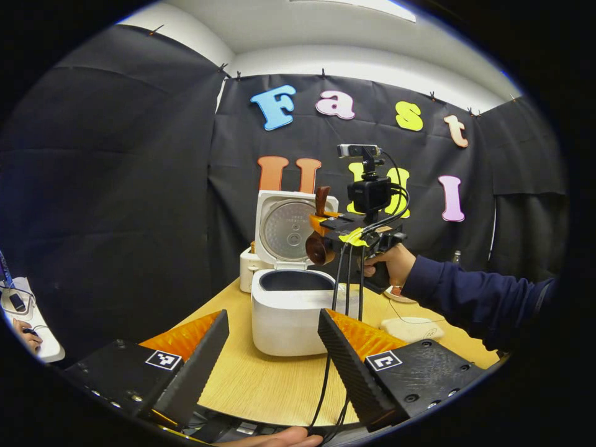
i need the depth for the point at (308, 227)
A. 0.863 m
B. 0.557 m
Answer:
B. 0.557 m
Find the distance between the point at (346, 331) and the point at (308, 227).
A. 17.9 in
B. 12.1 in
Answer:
A. 17.9 in
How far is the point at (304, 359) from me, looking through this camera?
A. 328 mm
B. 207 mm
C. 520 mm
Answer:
A. 328 mm
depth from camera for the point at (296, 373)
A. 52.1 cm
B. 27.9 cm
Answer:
B. 27.9 cm
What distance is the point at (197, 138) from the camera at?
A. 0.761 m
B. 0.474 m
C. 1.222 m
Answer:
A. 0.761 m
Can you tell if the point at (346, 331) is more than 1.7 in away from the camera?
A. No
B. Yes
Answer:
B. Yes
